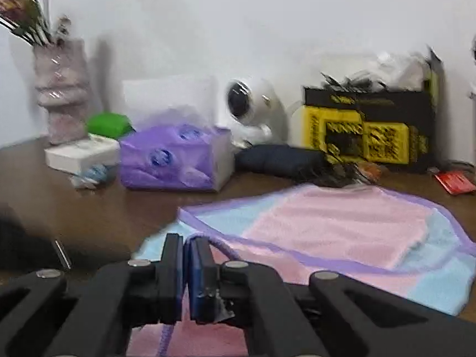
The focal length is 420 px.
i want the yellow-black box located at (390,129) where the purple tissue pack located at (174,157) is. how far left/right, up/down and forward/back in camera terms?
Left: 28.5 cm; down: 3.6 cm; forward: 3.1 cm.
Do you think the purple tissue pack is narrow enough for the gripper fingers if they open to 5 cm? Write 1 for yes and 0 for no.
0
